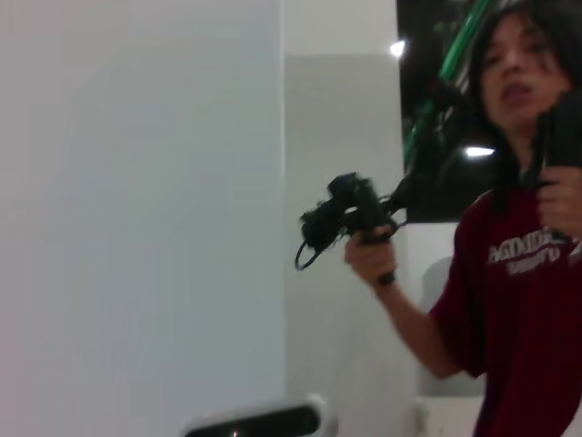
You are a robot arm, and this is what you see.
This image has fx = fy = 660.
What distance separates the spot at pixel <504, 284> from the camera?
1.16 meters.

Compare the spot at pixel <348, 414> with the spot at pixel <478, 363>: which one is closer to the camera?
The spot at pixel <478, 363>.

Is the spot at pixel <394, 422> less than 4 meters away from where the picture was taken? Write 1 for yes and 0 for no.
1

Are the camera and the spot at pixel <260, 205> separated by more than 1.7 meters? Write 1 for yes and 0 for no.
0

What's the distance between the spot at pixel <260, 205> and the spot at pixel <504, 284>?
0.54 meters.

Distance from the spot at pixel <478, 363> to the spot at pixel <379, 83>?
0.92 meters.

What's the camera's distance to the spot at pixel <52, 349>?
0.77 meters.

Give me the depth of the spot at pixel <379, 83>.
1.90 meters.

